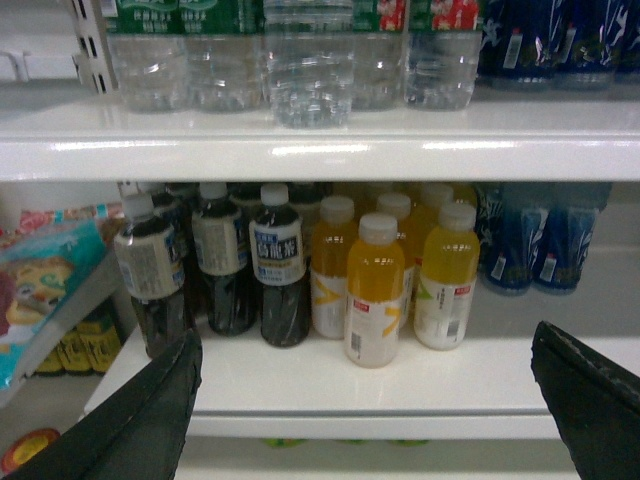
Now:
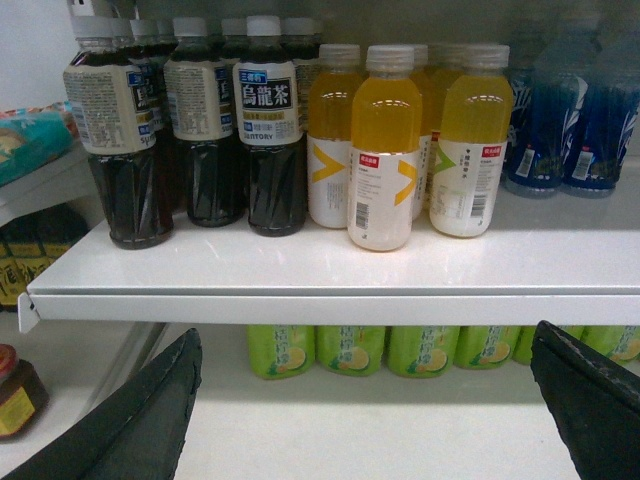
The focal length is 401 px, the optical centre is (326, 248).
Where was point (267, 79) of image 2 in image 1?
[278, 240]
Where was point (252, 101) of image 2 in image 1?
[265, 254]
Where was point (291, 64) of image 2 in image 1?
[297, 223]
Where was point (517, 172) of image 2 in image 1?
[492, 274]
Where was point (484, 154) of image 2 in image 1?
[456, 293]
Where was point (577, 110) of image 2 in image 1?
[540, 230]
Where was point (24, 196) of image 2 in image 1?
[72, 314]
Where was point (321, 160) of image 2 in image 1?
[322, 290]
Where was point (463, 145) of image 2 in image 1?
[439, 285]
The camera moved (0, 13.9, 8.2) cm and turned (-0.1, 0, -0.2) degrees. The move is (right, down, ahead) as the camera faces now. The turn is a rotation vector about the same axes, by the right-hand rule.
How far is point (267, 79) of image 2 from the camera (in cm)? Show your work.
Match in image 1: (278, 240)
Lens distortion: small
Without the rotation = (278, 240) rotated by (0.1, 0, 0.2) degrees = (278, 239)
Shift in y = 239 - 79 = 160 px
Pixels from centre = 239 - 248 = -9 px
Depth = (focal length * move down - pixels from centre * move ahead) / shift = (401 * 13.9 - (-9) * 8.2) / 160 = (5573.9 - (-73.8)) / 160 = 5647.7 / 160 = 35.3 cm
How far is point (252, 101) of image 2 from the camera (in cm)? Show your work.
Match in image 1: (265, 254)
Lens distortion: small
Without the rotation = (265, 254) rotated by (0.1, 0, 0.2) degrees = (265, 253)
Shift in y = 253 - 101 = 152 px
Pixels from centre = 253 - 248 = 5 px
Depth = (focal length * move down - pixels from centre * move ahead) / shift = (401 * 13.9 - 5 * 8.2) / 152 = (5573.9 - 41) / 152 = 5532.9 / 152 = 36.4 cm
